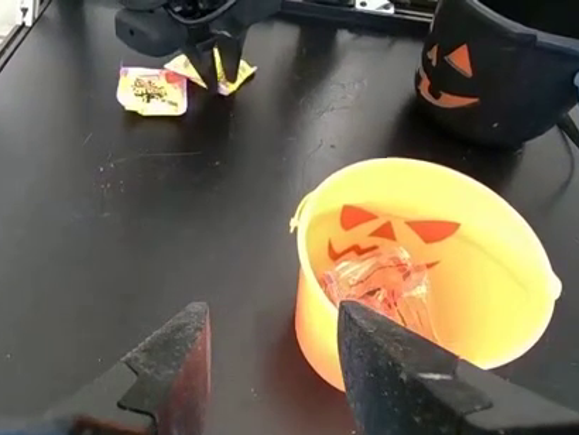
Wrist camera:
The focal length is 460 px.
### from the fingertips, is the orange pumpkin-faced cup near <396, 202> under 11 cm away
no

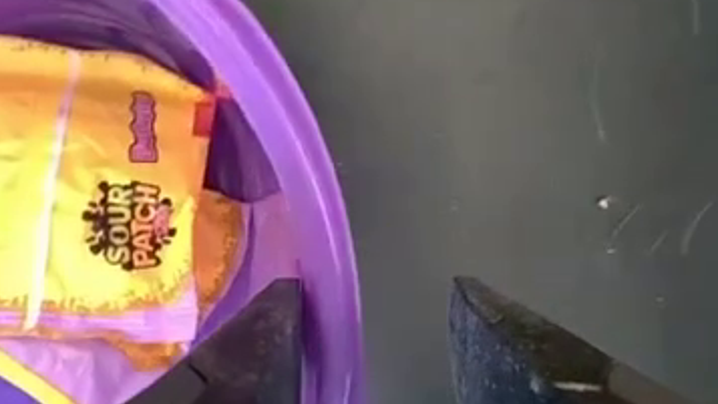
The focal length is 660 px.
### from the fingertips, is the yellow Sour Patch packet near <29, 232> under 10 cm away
yes

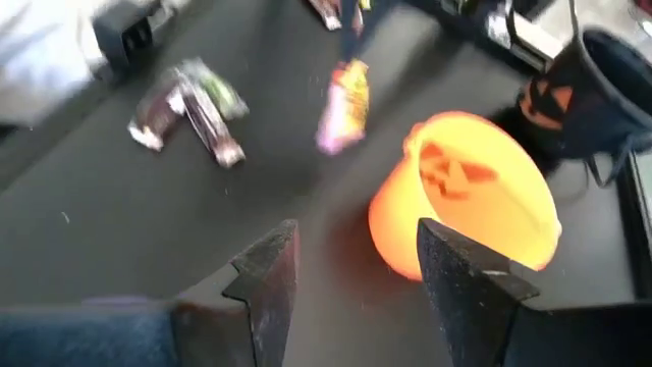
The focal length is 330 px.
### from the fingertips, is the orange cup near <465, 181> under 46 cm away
yes

